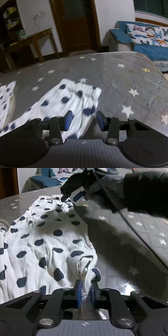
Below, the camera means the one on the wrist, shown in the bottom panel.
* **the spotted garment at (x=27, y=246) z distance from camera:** 24.8 cm.
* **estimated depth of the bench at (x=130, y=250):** 26.4 cm.
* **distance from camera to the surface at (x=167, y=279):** 20.8 cm.
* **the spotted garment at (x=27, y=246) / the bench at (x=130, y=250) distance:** 20.7 cm.
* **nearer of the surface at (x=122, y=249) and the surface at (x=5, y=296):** The surface at (x=5, y=296).
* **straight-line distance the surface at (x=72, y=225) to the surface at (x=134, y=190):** 16.4 cm.
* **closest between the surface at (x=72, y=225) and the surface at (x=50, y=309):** The surface at (x=50, y=309).
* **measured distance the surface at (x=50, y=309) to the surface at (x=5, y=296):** 13.0 cm.
